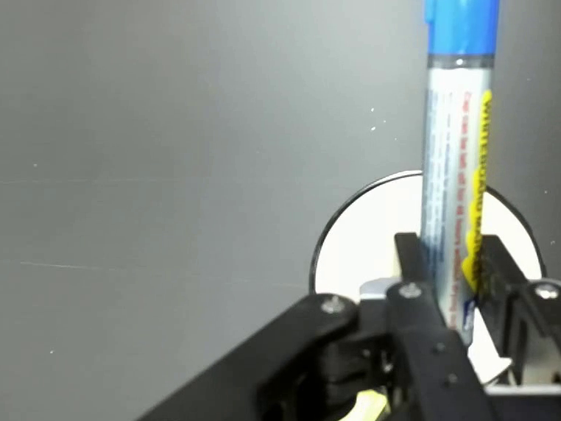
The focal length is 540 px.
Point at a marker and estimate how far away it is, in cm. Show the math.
Pixel: (458, 139)
Edge pixels: (424, 139), (487, 141)
Size in the image = sqrt((487 - 424)^2 + (141 - 139)^2) = 63 px
Physical size ≈ 1.7 cm
Depth = focal length * physical size / size in the image = 540 * 1.7 / 63 = 14.6 cm
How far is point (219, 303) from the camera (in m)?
0.32
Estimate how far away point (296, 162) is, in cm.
33.9
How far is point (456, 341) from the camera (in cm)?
10.1
